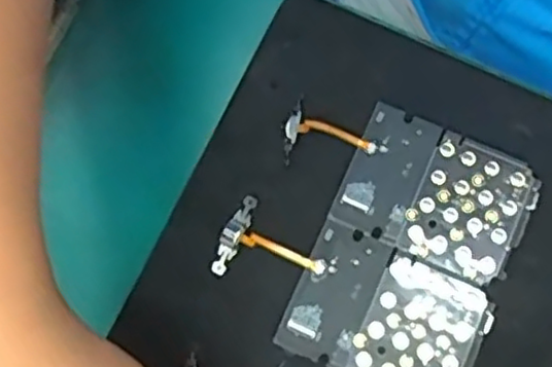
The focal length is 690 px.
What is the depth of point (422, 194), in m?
0.302
